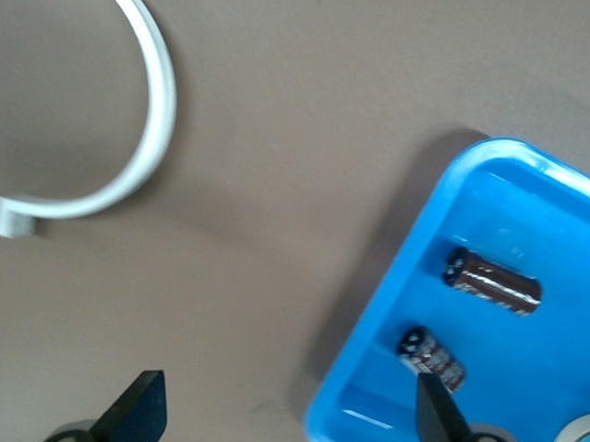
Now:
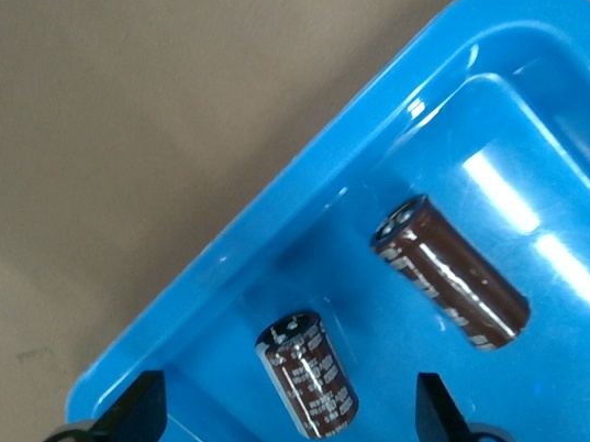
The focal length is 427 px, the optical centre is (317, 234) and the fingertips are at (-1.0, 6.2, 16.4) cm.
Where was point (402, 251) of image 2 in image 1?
[465, 283]
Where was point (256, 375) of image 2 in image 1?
[399, 372]
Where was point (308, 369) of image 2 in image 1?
[435, 359]
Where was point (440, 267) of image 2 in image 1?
[488, 283]
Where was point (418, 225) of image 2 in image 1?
[468, 267]
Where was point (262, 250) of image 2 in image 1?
[391, 308]
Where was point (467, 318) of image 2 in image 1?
[510, 304]
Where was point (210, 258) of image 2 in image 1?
[366, 322]
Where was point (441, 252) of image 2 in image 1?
[485, 276]
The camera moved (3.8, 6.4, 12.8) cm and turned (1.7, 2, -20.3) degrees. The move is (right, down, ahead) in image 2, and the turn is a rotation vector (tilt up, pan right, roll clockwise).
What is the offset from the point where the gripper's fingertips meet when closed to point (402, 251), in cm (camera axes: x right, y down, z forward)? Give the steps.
Same point in image 1: (465, 283)
Lens distortion: small
Without the rotation = (465, 283) rotated by (-1.7, -2, 20.3) degrees = (421, 341)
Shift in y = 341 - 251 = 90 px
Pixels from centre = 341 - 234 = 107 px
Depth = (focal length * move down - pixels from centre * move ahead) / shift = (427 * 6.4 - 107 * 12.8) / 90 = (2732.8 - 1369.6) / 90 = 1363.2 / 90 = 15.1 cm
Right of the camera = (x - centre x) * depth / focal length = (402 - 317) * 15.1 / 427 = 3.0 cm
Down from the camera = (y - centre y) * depth / focal length = (251 - 234) * 15.1 / 427 = 0.6 cm
Offset = (right, down, depth) - fingertips = (3.0, 0.6, 15.1) - (-1.0, 6.2, 16.4) = (4.0, -5.6, -1.3) cm
Between the fingers? no
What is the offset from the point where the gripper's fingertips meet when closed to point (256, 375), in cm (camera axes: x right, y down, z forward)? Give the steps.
Same point in image 1: (399, 372)
Lens distortion: small
Without the rotation = (399, 372) rotated by (-1.7, -2, 20.3) degrees = (329, 403)
Shift in x = 329 - 256 = 73 px
Pixels from centre = 329 - 317 = 12 px
Depth = (focal length * move right - pixels from centre * move ahead) / shift = (427 * 3.8 - 12 * 12.8) / 73 = (1622.6 - 153.6) / 73 = 1469 / 73 = 20.1 cm
Right of the camera = (x - centre x) * depth / focal length = (256 - 317) * 20.1 / 427 = -2.9 cm
Down from the camera = (y - centre y) * depth / focal length = (375 - 234) * 20.1 / 427 = 6.6 cm
Offset = (right, down, depth) - fingertips = (-2.9, 6.6, 20.1) - (-1.0, 6.2, 16.4) = (-1.9, 0.4, 3.7) cm
Between the fingers? no
